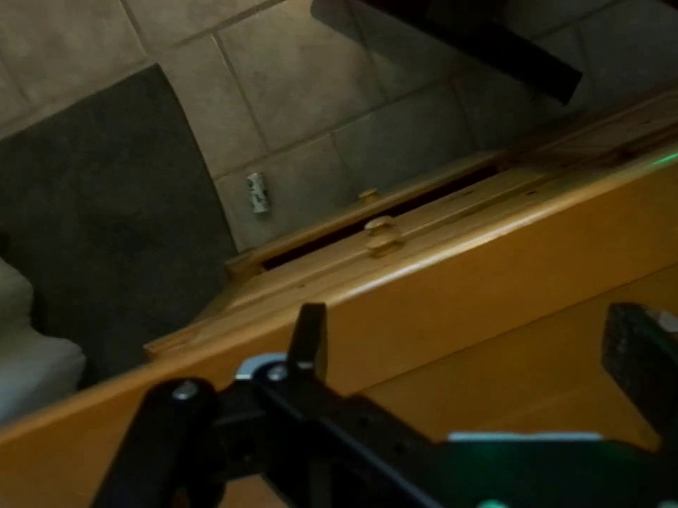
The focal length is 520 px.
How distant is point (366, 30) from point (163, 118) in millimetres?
503

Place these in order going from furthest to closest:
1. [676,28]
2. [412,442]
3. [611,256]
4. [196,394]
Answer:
[676,28]
[611,256]
[196,394]
[412,442]

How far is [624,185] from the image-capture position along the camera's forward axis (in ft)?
1.290

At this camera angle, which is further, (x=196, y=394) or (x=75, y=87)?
(x=75, y=87)

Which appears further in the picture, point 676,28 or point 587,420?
point 676,28

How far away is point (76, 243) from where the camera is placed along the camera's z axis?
49.94 inches

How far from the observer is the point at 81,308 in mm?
1291

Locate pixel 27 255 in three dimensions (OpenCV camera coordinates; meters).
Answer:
(-0.734, 0.004, 1.273)

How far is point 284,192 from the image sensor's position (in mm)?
1251

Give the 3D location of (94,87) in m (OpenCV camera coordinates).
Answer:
(-0.546, -0.374, 1.205)

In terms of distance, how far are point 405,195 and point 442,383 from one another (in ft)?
1.750

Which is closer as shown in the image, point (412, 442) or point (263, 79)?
point (412, 442)

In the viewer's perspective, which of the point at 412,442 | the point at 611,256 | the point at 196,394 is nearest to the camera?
the point at 412,442

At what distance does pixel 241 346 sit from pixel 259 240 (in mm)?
855

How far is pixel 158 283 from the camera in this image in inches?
50.41

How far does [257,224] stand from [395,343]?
2.903 ft

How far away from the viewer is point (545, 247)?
1.331ft

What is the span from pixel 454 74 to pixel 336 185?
0.375 meters

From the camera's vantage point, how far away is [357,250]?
68.9 cm

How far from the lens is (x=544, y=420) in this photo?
0.440 meters

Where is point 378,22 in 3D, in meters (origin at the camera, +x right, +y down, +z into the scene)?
(0.089, -0.520, 1.164)

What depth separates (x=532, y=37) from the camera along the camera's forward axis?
115.8 cm

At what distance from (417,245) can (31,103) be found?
1077 mm
